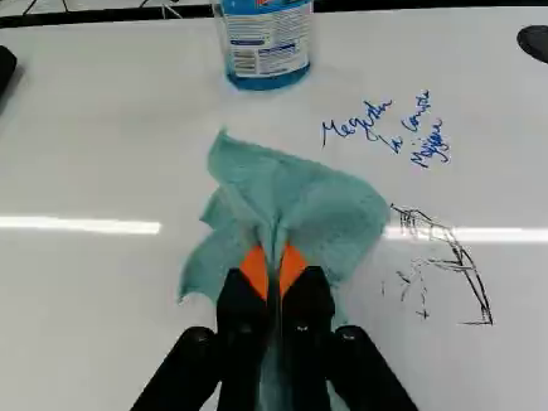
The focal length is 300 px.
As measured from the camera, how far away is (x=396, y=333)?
24.5 cm

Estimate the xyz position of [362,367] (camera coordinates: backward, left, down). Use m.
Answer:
(-0.109, -0.032, 0.059)

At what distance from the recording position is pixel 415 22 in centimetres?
44.6

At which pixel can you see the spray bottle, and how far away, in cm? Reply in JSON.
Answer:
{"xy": [266, 32], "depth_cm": 32.4}

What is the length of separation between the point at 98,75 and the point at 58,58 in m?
0.09

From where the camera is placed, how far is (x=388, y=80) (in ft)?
1.28

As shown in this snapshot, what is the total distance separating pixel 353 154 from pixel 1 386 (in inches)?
15.07

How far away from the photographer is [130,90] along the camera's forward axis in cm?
39.9

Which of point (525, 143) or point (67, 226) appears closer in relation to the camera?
point (67, 226)

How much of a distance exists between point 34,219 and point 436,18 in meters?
0.59

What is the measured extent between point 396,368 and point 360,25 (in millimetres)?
450

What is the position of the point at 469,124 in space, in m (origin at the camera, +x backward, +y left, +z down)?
(-0.350, -0.227, -0.095)

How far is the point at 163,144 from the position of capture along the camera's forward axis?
0.35m

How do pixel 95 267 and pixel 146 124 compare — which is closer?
pixel 95 267

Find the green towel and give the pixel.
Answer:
(304, 196)

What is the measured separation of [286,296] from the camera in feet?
0.43

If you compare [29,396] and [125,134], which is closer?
[29,396]

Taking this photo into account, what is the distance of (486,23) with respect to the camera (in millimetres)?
438

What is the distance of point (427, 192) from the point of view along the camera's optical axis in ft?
1.01

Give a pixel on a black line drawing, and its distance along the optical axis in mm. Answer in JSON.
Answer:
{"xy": [459, 261], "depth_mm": 272}
